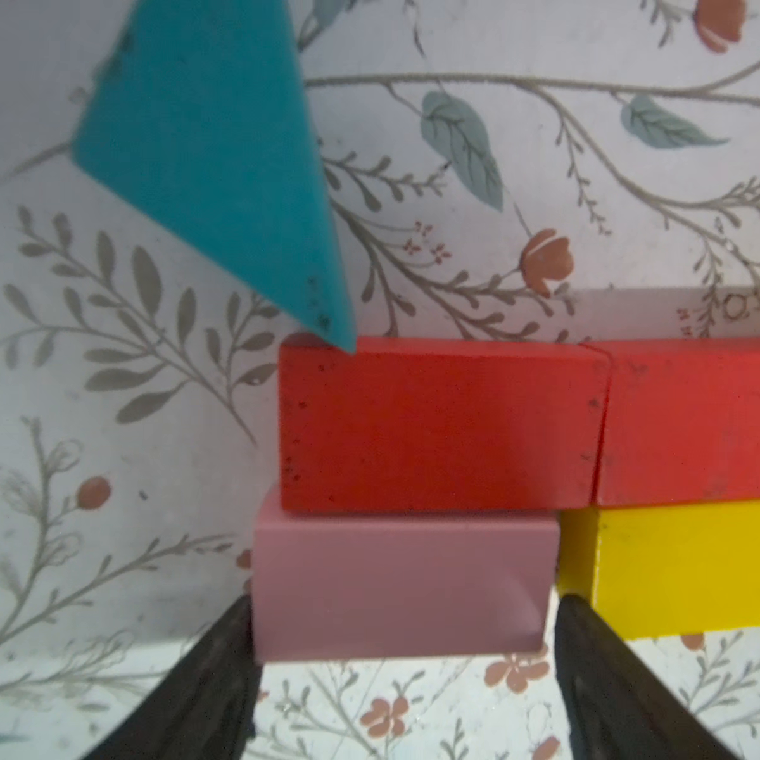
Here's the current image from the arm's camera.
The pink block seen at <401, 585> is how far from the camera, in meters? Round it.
0.08 m
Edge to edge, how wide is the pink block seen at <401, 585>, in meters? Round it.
0.03 m
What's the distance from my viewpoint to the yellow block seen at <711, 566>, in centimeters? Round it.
9 cm
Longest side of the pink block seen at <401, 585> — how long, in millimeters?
57 mm
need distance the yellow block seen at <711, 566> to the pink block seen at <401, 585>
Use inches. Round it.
3 in
